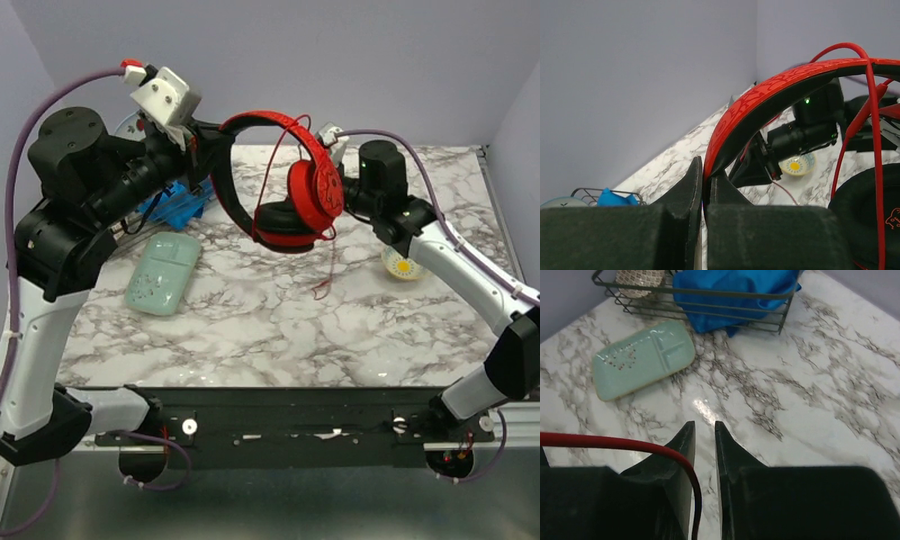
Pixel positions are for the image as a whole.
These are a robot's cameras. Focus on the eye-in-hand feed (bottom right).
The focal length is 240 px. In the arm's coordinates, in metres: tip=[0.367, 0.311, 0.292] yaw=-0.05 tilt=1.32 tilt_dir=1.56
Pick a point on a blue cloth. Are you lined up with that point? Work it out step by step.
Blue cloth: at (749, 279)
Where the gripper would land, going straight down: (736, 478)
Offset right in the image ≈ 0.047 m
Offset up in the image ≈ 0.296 m
Image right, in the arm's axes = (cos(yaw), sin(yaw)) = (cos(-0.05), sin(-0.05)) = (0.999, -0.050)
Image up, in the arm's axes = (-sin(yaw), cos(yaw)) = (0.050, 0.999)
Move = offset right × image right + offset up × image up = 0.047 × (0.999, -0.050) + 0.296 × (0.050, 0.999) = (0.062, 0.293) m
New position = tip + move = (0.367, 0.311) + (0.062, 0.293) = (0.429, 0.604) m
Distance to move = √(0.062² + 0.293²) = 0.299 m
Lined up (within 0.02 m)? 0.299 ≥ 0.02, so no
